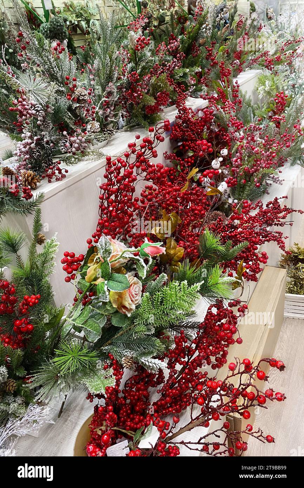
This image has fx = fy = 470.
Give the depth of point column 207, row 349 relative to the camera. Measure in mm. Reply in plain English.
The photo places point column 207, row 349 at a depth of 1163 millimeters.
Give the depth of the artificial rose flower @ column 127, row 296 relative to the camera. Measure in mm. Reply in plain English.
The photo places the artificial rose flower @ column 127, row 296 at a depth of 999 millimeters.
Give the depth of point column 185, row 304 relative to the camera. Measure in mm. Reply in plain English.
The photo places point column 185, row 304 at a depth of 997 millimeters.
